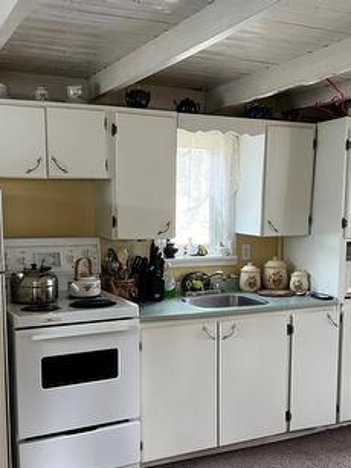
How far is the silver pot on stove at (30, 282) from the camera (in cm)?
294.5
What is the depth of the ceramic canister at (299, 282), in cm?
388.9
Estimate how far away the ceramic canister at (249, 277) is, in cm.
393.0
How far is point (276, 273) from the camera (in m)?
3.963
